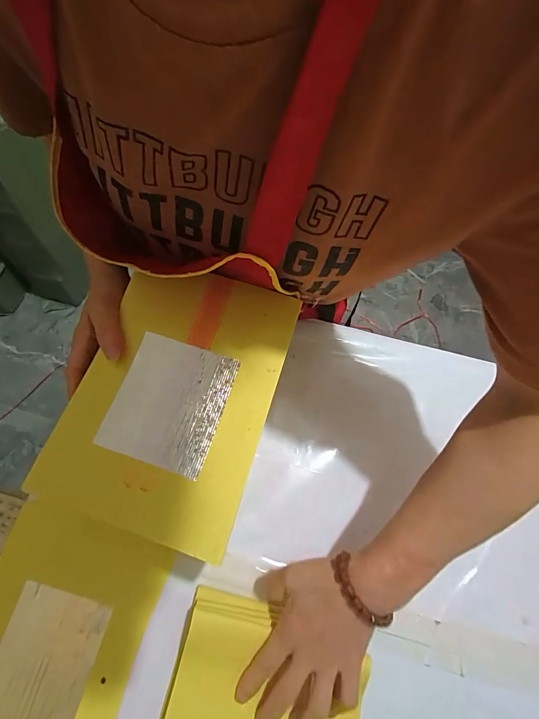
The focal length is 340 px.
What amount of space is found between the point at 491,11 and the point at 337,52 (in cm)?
5.3

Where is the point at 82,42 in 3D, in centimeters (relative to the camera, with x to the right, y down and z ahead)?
(-8.9, -15.0, 15.9)

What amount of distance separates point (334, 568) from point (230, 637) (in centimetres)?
13.6

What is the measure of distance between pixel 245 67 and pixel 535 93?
0.378ft

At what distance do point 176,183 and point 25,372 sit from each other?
1.423m

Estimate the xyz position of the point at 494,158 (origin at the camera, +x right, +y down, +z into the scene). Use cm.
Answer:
(9.9, -8.9, 16.0)

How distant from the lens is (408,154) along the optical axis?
172 millimetres

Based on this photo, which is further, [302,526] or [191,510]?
[302,526]

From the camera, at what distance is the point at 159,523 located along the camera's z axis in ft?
0.812

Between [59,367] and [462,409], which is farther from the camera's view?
[59,367]

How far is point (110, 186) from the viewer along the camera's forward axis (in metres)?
0.226

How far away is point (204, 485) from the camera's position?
262mm

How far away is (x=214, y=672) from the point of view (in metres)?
0.310

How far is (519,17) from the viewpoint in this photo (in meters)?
0.126

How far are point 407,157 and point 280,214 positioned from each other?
0.069 metres

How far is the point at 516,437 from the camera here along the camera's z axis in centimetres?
24.9

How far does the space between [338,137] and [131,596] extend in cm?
41.4

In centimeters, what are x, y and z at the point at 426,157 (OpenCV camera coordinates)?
(7.5, -9.7, 17.1)

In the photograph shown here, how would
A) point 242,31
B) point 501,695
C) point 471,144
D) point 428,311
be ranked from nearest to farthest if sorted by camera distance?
point 242,31 < point 471,144 < point 501,695 < point 428,311

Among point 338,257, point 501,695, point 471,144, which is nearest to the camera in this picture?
point 471,144

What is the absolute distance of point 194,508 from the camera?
0.833ft

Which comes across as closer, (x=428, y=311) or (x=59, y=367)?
(x=59, y=367)

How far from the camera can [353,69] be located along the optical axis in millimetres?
145
